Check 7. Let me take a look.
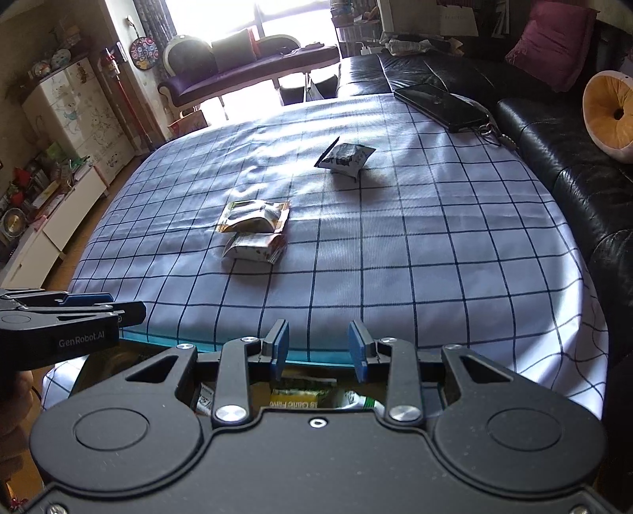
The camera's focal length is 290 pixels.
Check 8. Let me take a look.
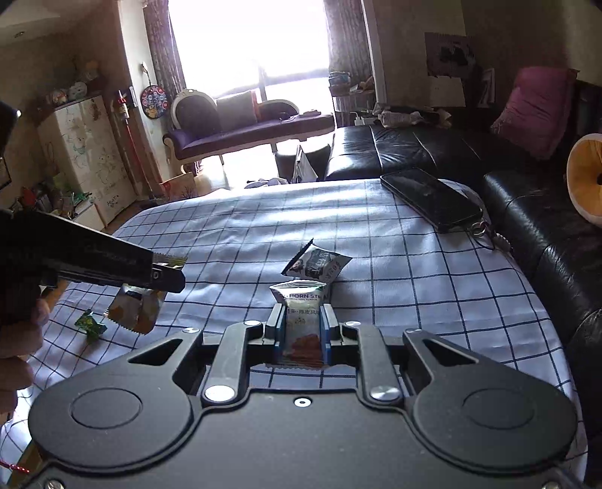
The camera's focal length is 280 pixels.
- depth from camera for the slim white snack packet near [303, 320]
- 12.4 centimeters
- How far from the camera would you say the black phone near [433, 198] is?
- 35.9 centimeters
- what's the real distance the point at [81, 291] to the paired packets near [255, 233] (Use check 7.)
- 28.7 centimeters
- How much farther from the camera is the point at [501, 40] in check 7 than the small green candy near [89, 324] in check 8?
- 108.2 centimeters
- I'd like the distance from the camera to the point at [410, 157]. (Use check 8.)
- 118.9 centimeters
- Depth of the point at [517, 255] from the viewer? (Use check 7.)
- 22.3 centimeters
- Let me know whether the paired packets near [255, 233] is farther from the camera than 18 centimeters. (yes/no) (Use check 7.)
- yes
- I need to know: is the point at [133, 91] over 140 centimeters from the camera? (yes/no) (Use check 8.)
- yes
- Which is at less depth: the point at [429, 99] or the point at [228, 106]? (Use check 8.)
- the point at [429, 99]
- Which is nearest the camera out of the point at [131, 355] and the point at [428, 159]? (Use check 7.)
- the point at [131, 355]
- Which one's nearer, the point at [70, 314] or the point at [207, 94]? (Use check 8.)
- the point at [70, 314]
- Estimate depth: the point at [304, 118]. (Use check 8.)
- 243.9 centimeters
